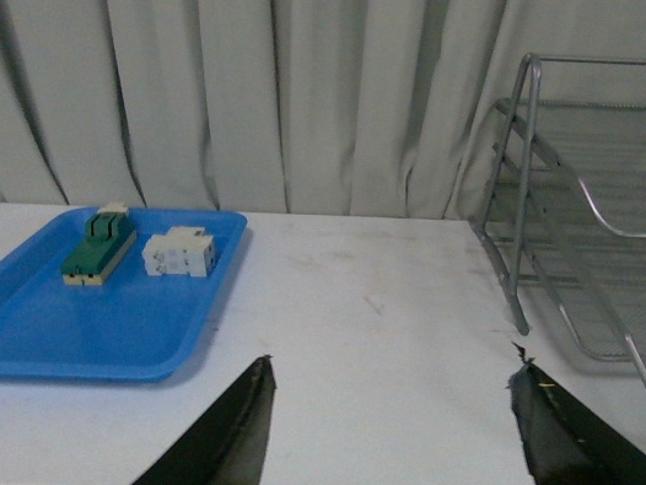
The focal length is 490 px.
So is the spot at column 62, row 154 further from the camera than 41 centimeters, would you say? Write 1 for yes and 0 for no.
1
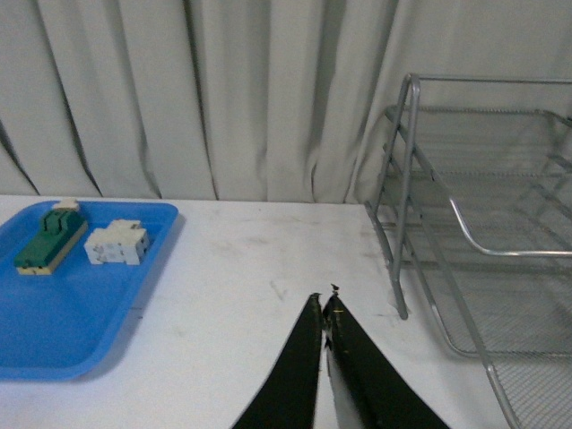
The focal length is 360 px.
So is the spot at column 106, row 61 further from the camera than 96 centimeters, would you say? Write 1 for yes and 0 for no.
0
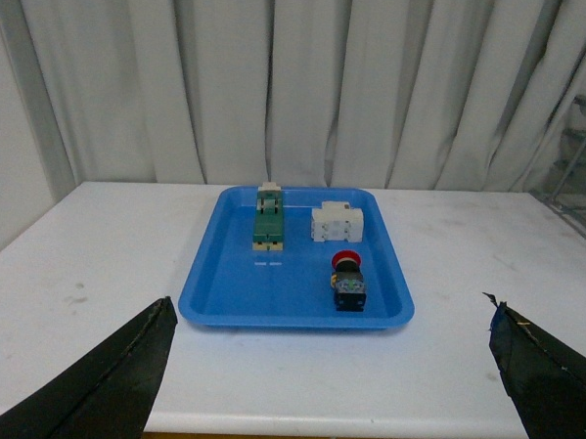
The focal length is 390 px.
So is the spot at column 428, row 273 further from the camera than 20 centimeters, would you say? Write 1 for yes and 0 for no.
1
